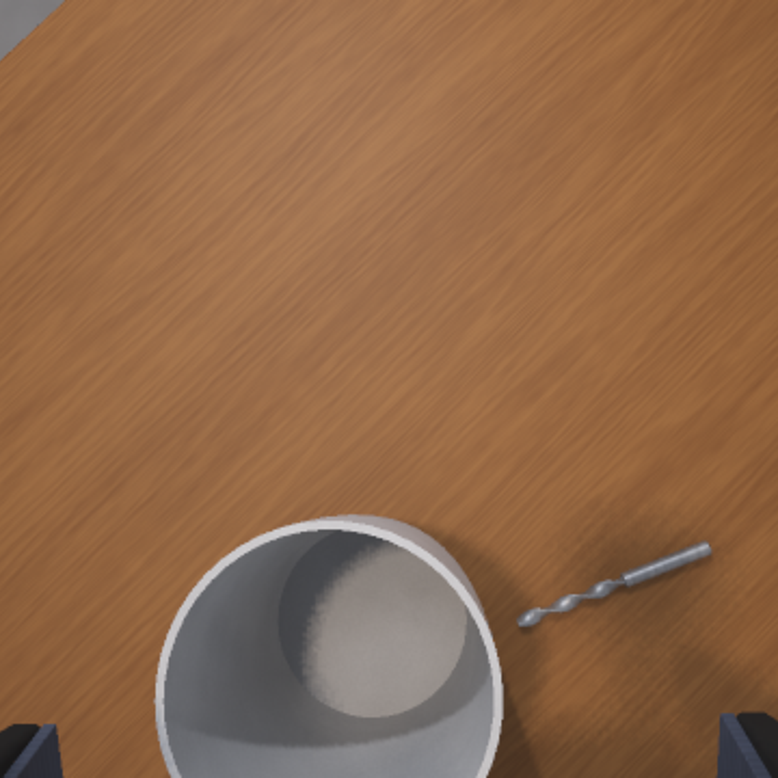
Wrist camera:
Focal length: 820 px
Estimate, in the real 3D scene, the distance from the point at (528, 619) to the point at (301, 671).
Approx. 71 millimetres.
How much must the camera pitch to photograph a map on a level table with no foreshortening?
Approx. 7 deg.
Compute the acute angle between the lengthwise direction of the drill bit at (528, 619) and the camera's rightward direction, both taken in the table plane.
Approx. 21 deg.
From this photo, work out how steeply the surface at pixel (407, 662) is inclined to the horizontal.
Approx. 0 deg.
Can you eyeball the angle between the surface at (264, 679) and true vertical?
Approx. 4 deg.
